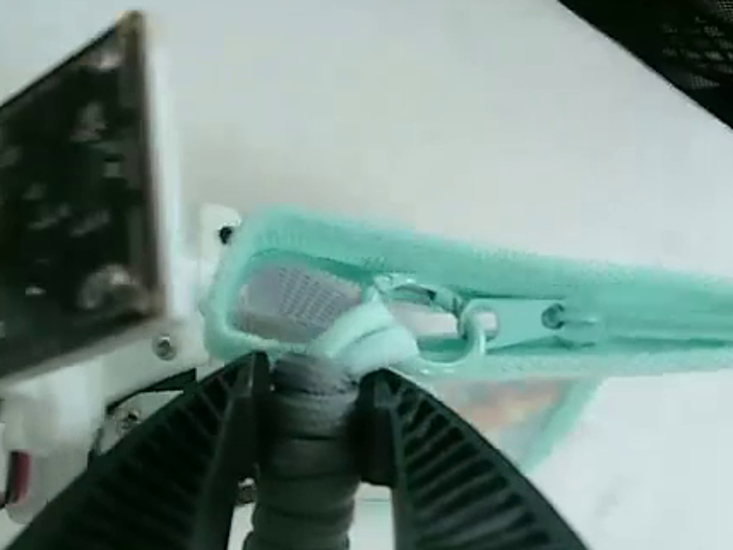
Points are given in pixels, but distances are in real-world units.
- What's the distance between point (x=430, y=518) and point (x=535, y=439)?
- Between point (x=430, y=518) and point (x=535, y=439), the distance is 27.9cm.
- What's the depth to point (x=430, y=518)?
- From the lens, point (x=430, y=518) is about 9.7cm away.
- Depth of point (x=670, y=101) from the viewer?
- By my estimate, point (x=670, y=101) is 48.5cm from the camera.
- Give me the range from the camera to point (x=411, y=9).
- The distance between the camera and point (x=411, y=9) comes out to 45.4cm.
